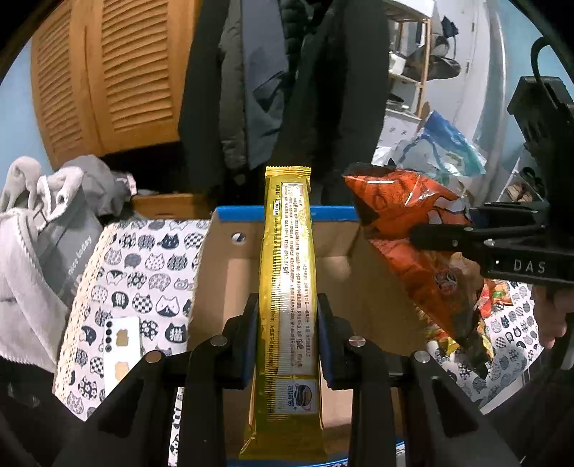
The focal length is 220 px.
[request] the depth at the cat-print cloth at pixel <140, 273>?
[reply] Around 13.3 in.
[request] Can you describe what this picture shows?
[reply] A black gripper holds a long yellow packet over an open box on a patterned cloth, with a shiny red-orange packet beside it and dark clothes hanging in the background.
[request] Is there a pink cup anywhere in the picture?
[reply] No
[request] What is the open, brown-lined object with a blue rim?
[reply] An open box
